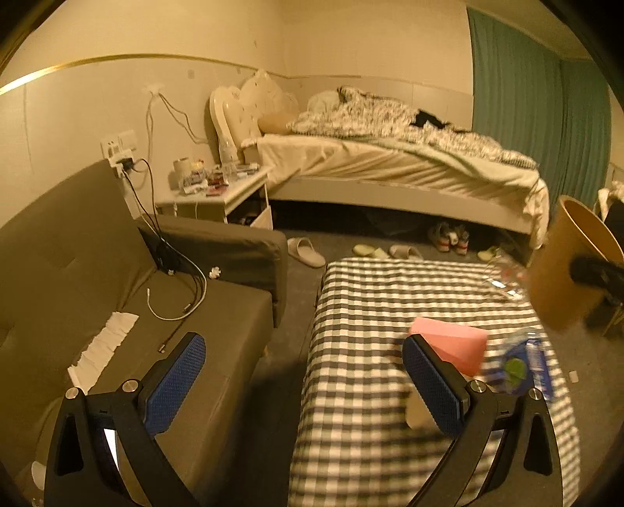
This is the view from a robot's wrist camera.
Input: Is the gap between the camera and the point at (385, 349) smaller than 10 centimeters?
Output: no
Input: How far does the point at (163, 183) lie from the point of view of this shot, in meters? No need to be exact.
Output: 0.93 meters
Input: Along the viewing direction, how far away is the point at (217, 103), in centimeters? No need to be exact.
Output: 103 centimeters
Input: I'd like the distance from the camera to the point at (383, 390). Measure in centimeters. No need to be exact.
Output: 23 centimeters
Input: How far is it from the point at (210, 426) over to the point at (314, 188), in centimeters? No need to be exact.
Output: 118 centimeters
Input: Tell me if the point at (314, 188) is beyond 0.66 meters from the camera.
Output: yes
